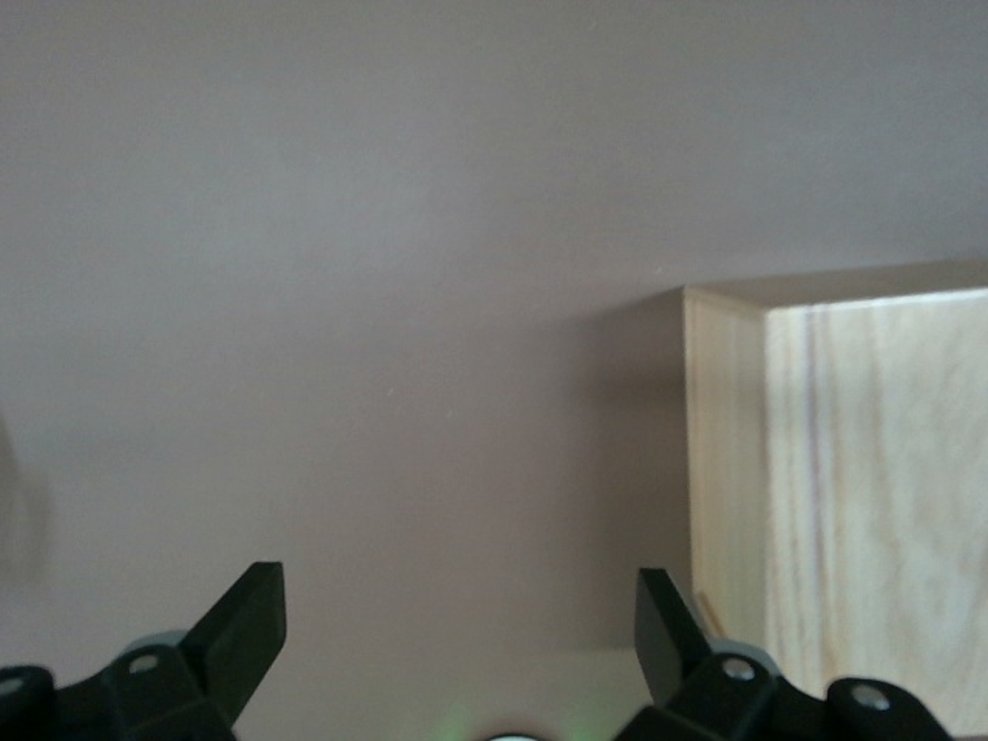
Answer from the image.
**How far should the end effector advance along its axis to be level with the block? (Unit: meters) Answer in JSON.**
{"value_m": 0.241}

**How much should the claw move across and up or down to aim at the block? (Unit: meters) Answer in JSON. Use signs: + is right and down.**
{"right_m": 0.239, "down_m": -0.036}

